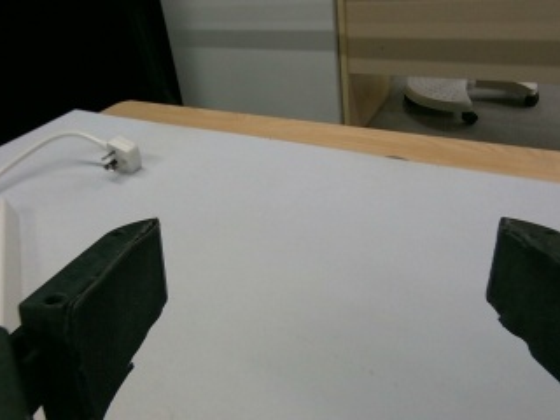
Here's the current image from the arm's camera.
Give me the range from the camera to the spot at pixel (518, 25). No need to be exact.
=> Depth: 1.11 meters.
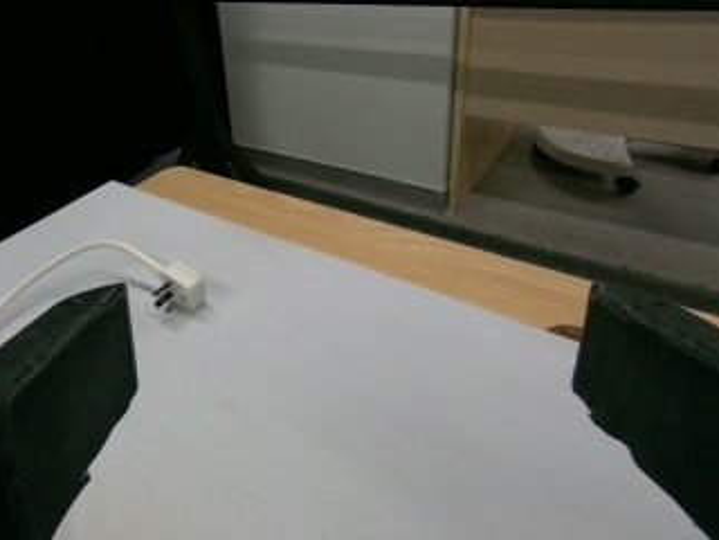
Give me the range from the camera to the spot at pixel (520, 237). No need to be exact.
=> Depth: 1.47 meters.
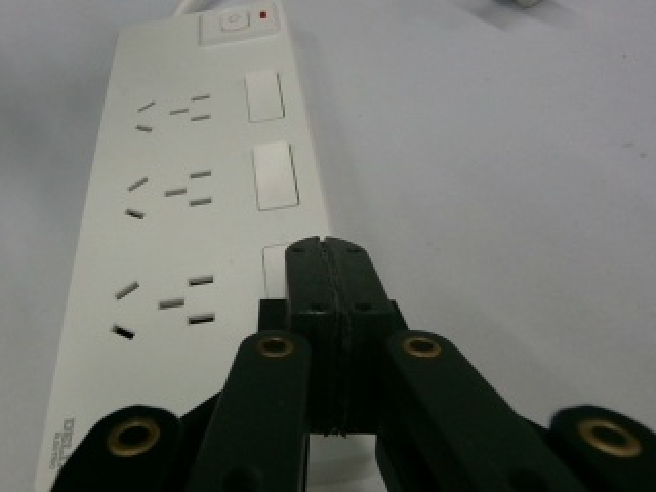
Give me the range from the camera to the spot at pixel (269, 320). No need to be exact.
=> Depth: 0.09 meters.
